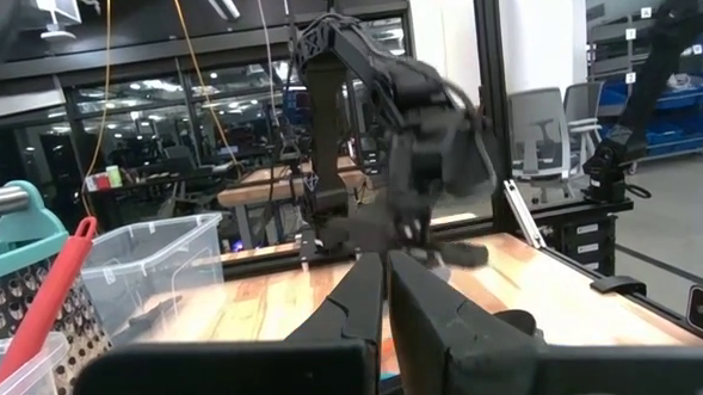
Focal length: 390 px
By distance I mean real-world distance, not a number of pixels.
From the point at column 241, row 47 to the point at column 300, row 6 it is 0.9 metres.
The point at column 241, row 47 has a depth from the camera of 4.8 metres.
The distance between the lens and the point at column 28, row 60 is 4.5 metres.
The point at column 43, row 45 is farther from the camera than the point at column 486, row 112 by 3.7 metres.
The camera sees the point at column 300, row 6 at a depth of 4.7 metres.
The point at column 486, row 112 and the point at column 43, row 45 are 5.6 metres apart.
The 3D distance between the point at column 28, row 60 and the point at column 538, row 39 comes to 5.7 metres.
